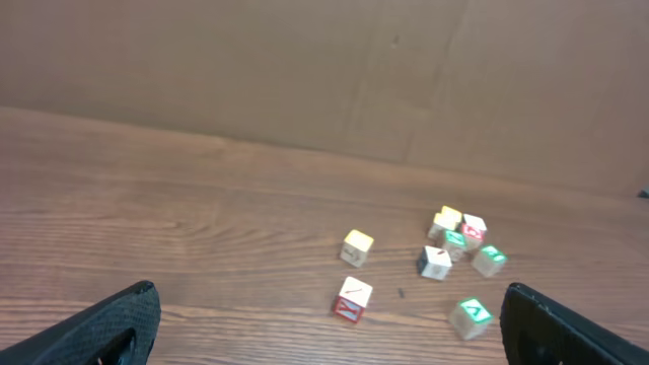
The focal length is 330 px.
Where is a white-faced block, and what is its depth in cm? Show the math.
Position in the image: (470, 318)
Edges: (457, 330), (482, 305)
Span in pixels = sqrt((482 - 457)^2 + (330 - 305)^2) = 35 px
Physical span: about 4.0 cm
Depth = focal length * physical span / span in pixels = 330 * 4.0 / 35 = 37.7 cm
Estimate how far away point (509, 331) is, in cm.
8.9
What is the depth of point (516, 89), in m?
0.64
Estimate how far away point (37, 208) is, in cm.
38.1
